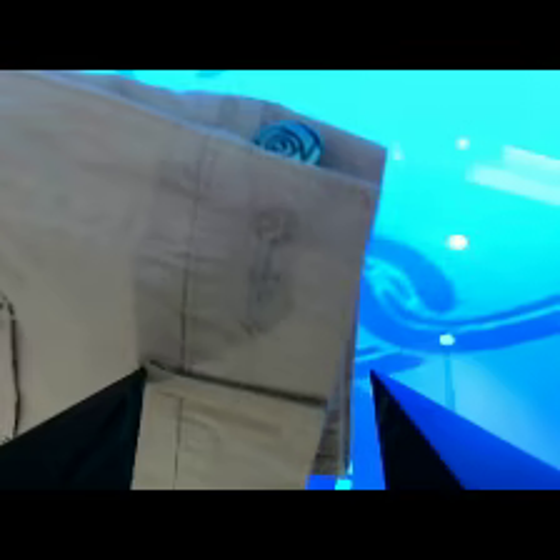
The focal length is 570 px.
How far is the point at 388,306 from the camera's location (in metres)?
0.219

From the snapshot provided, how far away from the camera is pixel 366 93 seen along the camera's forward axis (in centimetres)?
16.4

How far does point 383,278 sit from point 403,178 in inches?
1.66

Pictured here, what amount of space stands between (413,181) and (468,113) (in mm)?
25

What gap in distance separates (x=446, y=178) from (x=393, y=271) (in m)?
0.040

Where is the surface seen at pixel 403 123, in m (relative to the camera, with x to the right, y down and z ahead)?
(0.047, -0.055, 0.169)

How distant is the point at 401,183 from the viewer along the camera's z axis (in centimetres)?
18.2

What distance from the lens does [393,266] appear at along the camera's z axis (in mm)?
206

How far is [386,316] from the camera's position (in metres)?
0.223

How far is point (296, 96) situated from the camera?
0.168 m

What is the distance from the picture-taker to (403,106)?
0.165 metres

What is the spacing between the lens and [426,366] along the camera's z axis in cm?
24.0

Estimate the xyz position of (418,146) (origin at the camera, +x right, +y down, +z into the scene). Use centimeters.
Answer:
(5.3, -5.0, 17.3)

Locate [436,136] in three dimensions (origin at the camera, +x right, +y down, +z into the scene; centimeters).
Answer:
(5.7, -5.2, 17.0)

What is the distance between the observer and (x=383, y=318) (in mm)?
224
